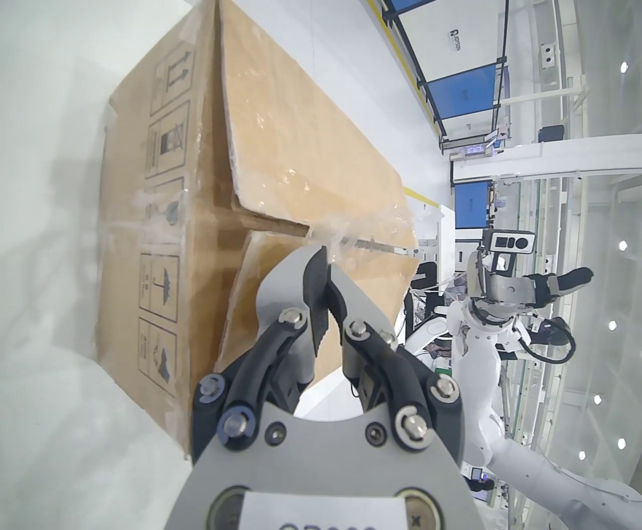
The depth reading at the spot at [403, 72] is 2.73m.
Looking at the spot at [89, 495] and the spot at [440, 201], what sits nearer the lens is the spot at [89, 495].
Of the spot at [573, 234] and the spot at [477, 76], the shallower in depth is the spot at [477, 76].
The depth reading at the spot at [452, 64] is 2.87m.
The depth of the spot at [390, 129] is 2.46m.
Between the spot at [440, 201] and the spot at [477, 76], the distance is 2.52m.
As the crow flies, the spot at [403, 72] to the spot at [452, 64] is 0.74m.
